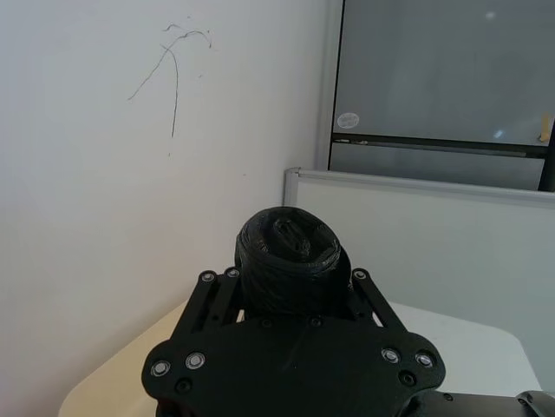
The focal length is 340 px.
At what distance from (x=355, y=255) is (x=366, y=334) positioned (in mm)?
734

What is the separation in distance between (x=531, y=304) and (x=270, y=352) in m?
0.824

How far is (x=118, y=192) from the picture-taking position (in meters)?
0.387

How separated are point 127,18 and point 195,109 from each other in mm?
148

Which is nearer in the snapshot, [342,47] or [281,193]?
[281,193]

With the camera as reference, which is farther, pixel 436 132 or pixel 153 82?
pixel 436 132

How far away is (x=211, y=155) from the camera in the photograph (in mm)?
543

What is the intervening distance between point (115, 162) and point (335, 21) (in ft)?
2.963

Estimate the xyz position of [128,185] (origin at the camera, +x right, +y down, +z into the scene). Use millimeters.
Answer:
(-175, -32, 399)

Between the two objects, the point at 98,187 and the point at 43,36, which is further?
the point at 98,187

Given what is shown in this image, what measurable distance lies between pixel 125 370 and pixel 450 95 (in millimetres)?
963

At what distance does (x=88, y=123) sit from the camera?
0.338 metres

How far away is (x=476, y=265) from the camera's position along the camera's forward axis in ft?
2.404

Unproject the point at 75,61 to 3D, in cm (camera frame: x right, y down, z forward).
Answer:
(-18.9, -14.1, 31.7)

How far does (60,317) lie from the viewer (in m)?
0.344

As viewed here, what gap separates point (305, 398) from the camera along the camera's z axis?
8.8cm

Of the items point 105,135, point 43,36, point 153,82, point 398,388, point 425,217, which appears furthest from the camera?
point 425,217

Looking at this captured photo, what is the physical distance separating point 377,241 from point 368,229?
0.113 ft

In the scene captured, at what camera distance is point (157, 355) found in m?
0.101

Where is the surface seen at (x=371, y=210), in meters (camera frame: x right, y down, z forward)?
(0.215, -0.004, 0.786)

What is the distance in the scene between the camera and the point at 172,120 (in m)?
0.449

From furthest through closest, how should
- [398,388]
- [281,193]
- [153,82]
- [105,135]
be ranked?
[281,193], [153,82], [105,135], [398,388]

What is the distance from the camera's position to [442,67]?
2.971 ft
